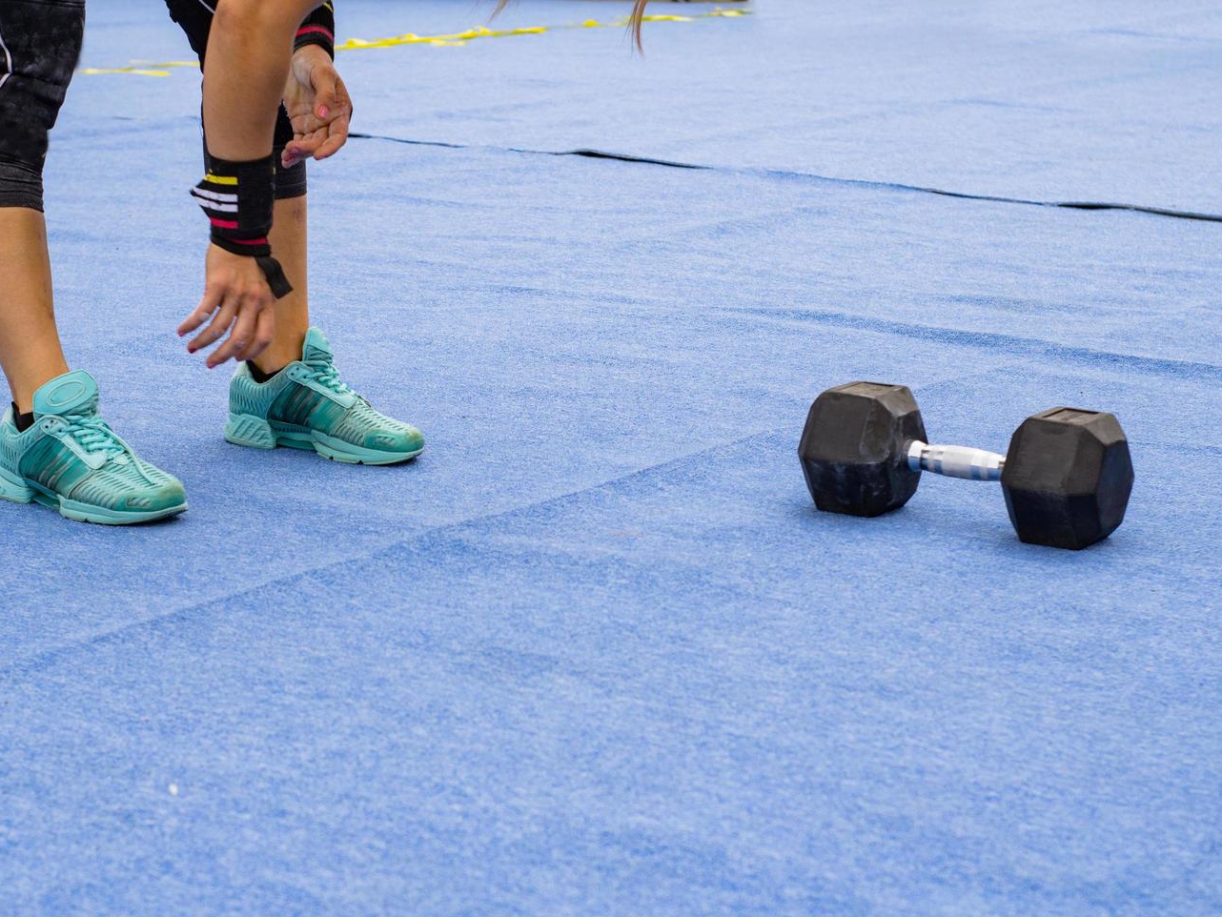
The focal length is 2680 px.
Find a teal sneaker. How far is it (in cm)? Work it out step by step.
Pixel: (79, 461)
Endpoints: (3, 420), (174, 514)
Size in the image = √((174 − 3)² + (514 − 420)²) = 195 px
Real size ≈ 21.2 cm
Distance = focal length × real size ÷ size in the image = 2680 × 21.2 ÷ 195 = 291.4 cm
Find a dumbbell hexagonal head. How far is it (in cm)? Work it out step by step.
Pixel: (1067, 478)
Endpoints: (1048, 543), (1087, 411)
Size in the image = √((1087 − 1048)² + (543 − 411)²) = 138 px
Real size ≈ 14.1 cm
Distance = focal length × real size ÷ size in the image = 2680 × 14.1 ÷ 138 = 273.8 cm
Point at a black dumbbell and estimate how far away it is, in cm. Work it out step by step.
Pixel: (1033, 469)
Endpoints: (801, 441), (1131, 486)
Size in the image = √((1131 − 801)² + (486 − 441)²) = 333 px
Real size ≈ 34.7 cm
Distance = focal length × real size ÷ size in the image = 2680 × 34.7 ÷ 333 = 279.3 cm
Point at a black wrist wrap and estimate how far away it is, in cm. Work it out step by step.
Pixel: (241, 212)
Endpoints: (208, 152), (277, 297)
Size in the image = √((277 − 208)² + (297 − 152)²) = 161 px
Real size ≈ 15.9 cm
Distance = focal length × real size ÷ size in the image = 2680 × 15.9 ÷ 161 = 264.7 cm
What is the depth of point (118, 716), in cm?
238.9
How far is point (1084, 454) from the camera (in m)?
2.707
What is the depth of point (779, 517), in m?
2.880
